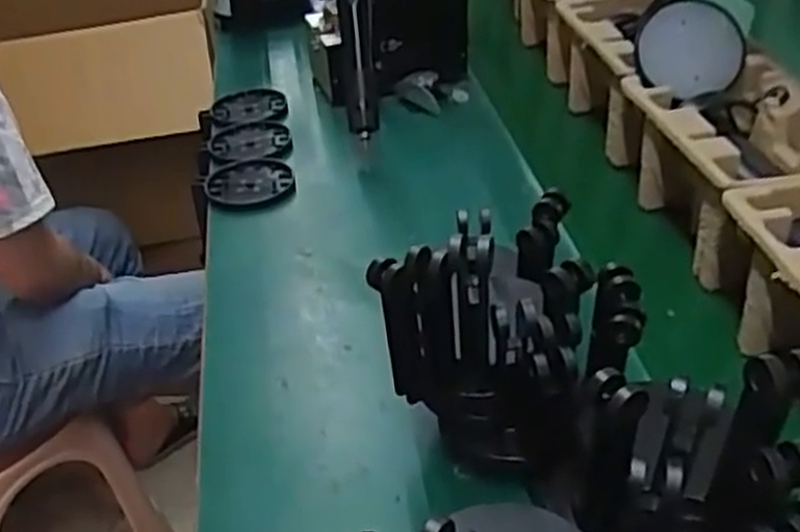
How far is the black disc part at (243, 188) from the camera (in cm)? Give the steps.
Edge pixels: (203, 194), (295, 176)
Real span ≈ 10.3 cm
Span in pixels = √((295 − 203)² + (194 − 176)²) = 94 px
Focal length ≈ 820 px
Depth = focal length × real span ÷ span in pixels = 820 × 10.3 ÷ 94 = 89.9 cm
